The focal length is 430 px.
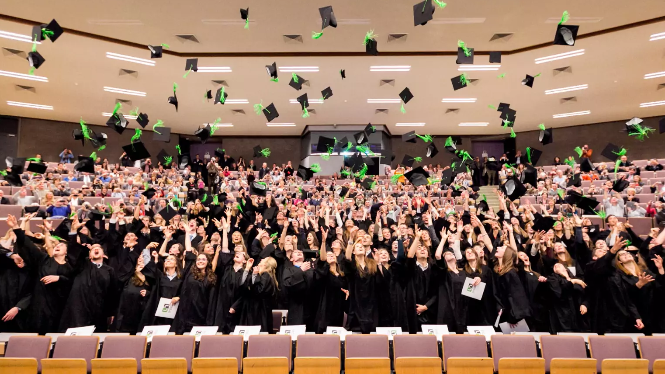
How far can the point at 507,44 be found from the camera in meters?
10.9

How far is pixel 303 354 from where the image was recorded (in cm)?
404

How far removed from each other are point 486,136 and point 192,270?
1782 centimetres

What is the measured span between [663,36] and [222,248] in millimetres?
11498

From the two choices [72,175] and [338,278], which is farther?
[72,175]

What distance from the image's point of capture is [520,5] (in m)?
8.92

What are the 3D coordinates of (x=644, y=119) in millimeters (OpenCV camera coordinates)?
(12112, -2619, 16443)

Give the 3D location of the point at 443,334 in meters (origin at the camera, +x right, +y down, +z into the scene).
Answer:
(1.05, 1.39, 4.09)

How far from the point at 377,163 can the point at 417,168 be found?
8.20m

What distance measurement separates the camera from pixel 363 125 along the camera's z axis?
723 inches

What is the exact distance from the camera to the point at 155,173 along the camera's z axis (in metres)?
14.3

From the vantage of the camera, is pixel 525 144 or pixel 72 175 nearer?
pixel 72 175

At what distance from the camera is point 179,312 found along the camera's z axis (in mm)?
4820

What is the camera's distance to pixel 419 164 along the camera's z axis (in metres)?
19.4

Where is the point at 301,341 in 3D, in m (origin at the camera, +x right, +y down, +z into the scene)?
(-0.29, 1.44, 4.08)

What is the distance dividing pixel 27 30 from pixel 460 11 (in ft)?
32.5

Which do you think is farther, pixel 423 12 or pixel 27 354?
pixel 423 12

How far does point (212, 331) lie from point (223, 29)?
7850 millimetres

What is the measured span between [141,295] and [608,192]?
9908 mm

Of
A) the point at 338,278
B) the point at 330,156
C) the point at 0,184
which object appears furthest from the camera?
the point at 330,156

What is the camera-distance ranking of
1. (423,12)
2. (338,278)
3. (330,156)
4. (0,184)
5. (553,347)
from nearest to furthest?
(553,347) < (338,278) < (423,12) < (0,184) < (330,156)

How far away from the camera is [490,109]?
16107 mm

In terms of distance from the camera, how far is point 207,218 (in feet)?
24.4
